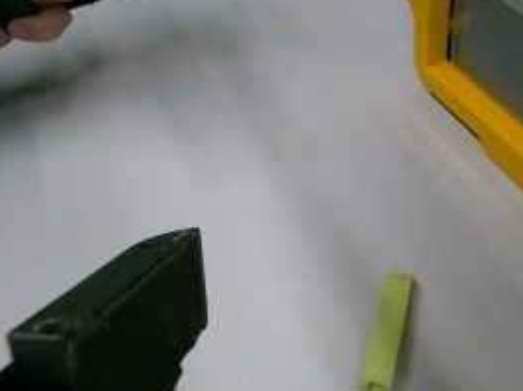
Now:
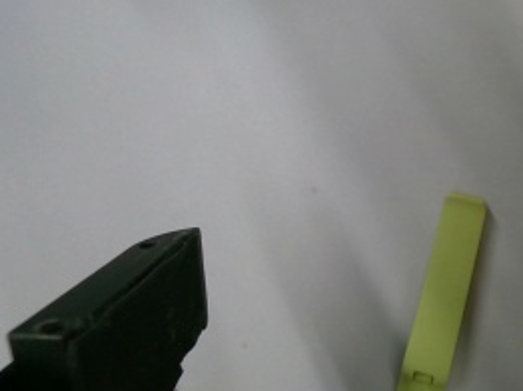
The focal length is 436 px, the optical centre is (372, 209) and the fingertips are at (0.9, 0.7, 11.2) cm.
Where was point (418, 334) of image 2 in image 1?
[370, 357]
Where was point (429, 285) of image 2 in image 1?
[376, 326]
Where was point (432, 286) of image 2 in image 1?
[379, 327]
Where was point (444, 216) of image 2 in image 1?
[385, 285]
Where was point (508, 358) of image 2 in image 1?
[434, 376]
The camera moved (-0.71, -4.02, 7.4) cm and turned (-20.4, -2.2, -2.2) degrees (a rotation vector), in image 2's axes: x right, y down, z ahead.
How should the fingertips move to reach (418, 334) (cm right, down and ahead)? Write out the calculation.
Same point in image 1: (370, 357)
Lens distortion: small
With the camera's turn undone = (370, 357) rotated by (20.4, 2.2, 2.2) degrees = (384, 197)
Shift in y = 197 - 334 = -137 px
Pixels from centre = 197 - 209 = -12 px
Depth = (focal length · move down - pixels from centre · move ahead) / shift = (436 · (-4.02) - (-12) · 7.4) / (-137) = (-1752.72 - (-88.8)) / (-137) = -1663.92 / (-137) = 12.1 cm
Right of the camera = (x - centre x) · depth / focal length = (418 - 372) · 12.1 / 436 = 1.3 cm
Down from the camera = (y - centre y) · depth / focal length = (334 - 209) · 12.1 / 436 = 3.5 cm
Offset = (right, down, depth) - fingertips = (1.3, 3.5, 12.1) - (0.9, 0.7, 11.2) = (0.4, 2.8, 0.9) cm
Would the fingertips close on that exact spot? no
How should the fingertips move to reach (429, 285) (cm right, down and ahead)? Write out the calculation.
Same point in image 1: (376, 326)
Lens distortion: small
With the camera's turn undone = (376, 326) rotated by (20.4, 2.2, 2.2) degrees = (391, 168)
Shift in y = 168 - 285 = -117 px
Pixels from centre = 168 - 209 = -41 px
Depth = (focal length · move down - pixels from centre · move ahead) / shift = (436 · (-4.02) - (-41) · 7.4) / (-117) = (-1752.72 - (-303.4)) / (-117) = -1449.32 / (-117) = 12.4 cm
Right of the camera = (x - centre x) · depth / focal length = (429 - 372) · 12.4 / 436 = 1.6 cm
Down from the camera = (y - centre y) · depth / focal length = (285 - 209) · 12.4 / 436 = 2.2 cm
Offset = (right, down, depth) - fingertips = (1.6, 2.2, 12.4) - (0.9, 0.7, 11.2) = (0.7, 1.5, 1.2) cm
Would the fingertips close on that exact spot? maybe
